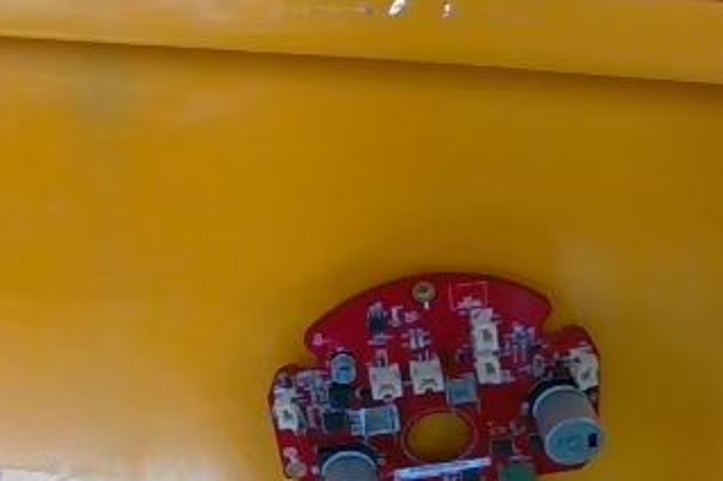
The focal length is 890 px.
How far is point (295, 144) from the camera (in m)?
0.235
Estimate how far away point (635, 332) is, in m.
0.254
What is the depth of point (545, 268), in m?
0.247
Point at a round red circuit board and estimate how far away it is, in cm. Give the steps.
Position in the image: (434, 400)
Endpoints: (271, 392), (596, 412)
Span in pixels = √((596 − 271)² + (412 − 392)²) = 326 px
True span ≈ 8.9 cm
Distance = focal length × true span ÷ span in pixels = 890 × 8.9 ÷ 326 = 24.3 cm
